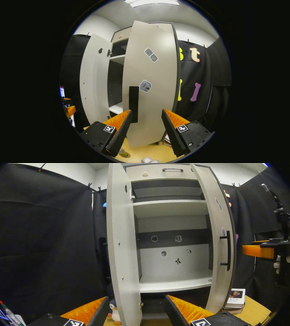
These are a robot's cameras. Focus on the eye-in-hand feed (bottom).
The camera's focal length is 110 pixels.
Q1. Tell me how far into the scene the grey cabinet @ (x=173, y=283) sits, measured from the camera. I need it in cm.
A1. 52.0 cm

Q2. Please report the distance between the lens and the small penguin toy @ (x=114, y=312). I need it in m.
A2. 0.621 m

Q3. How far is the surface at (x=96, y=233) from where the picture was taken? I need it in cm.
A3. 106.9 cm

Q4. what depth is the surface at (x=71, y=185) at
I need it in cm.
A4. 69.8 cm

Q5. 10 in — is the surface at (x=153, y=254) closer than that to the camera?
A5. no

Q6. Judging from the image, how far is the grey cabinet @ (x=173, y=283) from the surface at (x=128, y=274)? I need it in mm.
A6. 312 mm

